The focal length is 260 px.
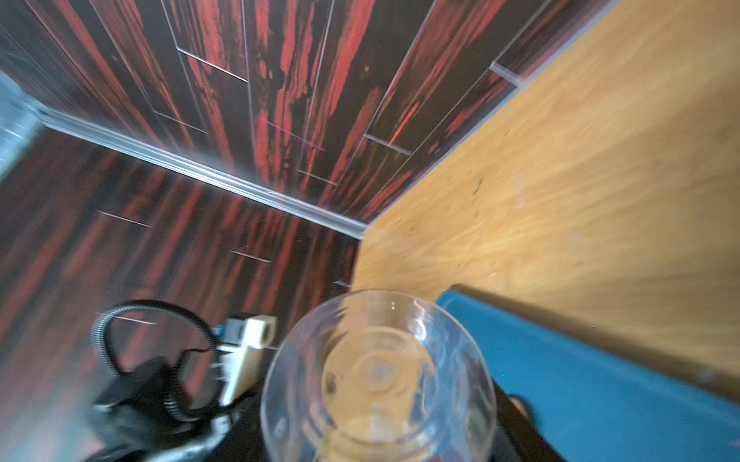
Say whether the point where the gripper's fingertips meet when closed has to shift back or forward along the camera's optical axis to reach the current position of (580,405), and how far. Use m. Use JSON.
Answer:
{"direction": "forward", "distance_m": 0.085}

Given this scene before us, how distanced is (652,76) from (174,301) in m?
0.994

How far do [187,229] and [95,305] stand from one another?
267 millimetres

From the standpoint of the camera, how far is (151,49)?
1.473ft

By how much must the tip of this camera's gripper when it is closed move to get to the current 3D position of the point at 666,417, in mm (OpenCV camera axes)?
(161, 47, 47)

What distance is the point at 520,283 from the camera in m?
0.258

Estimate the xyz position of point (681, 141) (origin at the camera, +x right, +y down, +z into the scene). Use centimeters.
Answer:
(20.9, -5.6, 17.5)

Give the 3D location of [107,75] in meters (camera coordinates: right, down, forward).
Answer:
(-0.552, -0.296, 0.533)

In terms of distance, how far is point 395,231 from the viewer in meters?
0.623

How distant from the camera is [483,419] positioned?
0.061 meters

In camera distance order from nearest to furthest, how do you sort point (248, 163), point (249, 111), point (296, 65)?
point (296, 65), point (249, 111), point (248, 163)

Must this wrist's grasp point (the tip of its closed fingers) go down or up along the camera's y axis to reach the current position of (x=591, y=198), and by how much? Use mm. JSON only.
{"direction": "up", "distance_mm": 75}

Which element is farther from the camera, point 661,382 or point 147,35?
point 147,35

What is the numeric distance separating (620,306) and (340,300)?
0.206 metres

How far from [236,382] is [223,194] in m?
0.728

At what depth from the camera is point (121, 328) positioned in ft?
2.214

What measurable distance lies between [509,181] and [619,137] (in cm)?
11.1

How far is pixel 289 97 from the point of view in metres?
0.479

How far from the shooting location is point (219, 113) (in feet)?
1.856

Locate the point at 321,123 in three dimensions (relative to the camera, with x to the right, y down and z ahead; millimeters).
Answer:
(-108, -198, 522)

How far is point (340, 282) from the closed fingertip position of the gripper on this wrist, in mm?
835

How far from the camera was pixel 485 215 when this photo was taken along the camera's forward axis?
33.9 cm

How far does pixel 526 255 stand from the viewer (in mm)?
262

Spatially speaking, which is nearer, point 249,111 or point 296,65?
point 296,65

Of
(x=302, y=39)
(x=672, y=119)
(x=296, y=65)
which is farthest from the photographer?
(x=296, y=65)

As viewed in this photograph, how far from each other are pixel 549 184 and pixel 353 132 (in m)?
0.371

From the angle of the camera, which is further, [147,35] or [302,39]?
[147,35]
